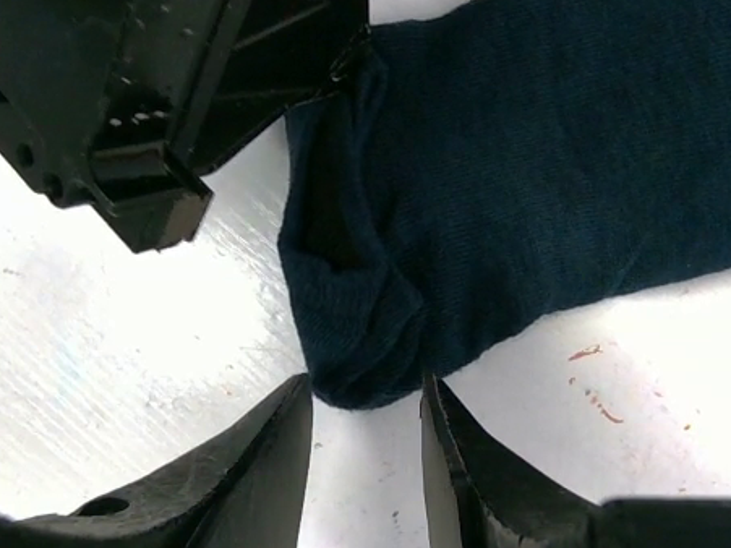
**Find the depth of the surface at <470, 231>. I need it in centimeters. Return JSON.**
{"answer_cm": 16}

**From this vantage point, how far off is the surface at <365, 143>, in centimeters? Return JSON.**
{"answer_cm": 16}

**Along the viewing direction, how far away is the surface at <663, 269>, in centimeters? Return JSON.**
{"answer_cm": 16}

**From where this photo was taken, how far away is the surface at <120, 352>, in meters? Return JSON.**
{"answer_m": 0.18}

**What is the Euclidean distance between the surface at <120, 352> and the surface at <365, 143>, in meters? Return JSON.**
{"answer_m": 0.09}

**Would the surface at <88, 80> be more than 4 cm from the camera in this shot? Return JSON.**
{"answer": true}

